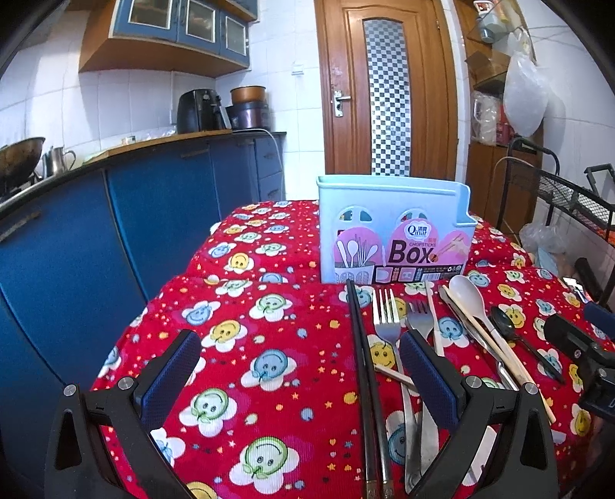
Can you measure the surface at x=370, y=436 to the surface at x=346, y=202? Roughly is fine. 19 cm
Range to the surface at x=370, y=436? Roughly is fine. 11 cm
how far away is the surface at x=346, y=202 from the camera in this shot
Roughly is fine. 22 cm
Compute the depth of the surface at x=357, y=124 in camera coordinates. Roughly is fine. 126 cm
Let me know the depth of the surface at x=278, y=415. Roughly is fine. 13 cm
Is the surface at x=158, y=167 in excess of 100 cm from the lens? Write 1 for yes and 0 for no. 0
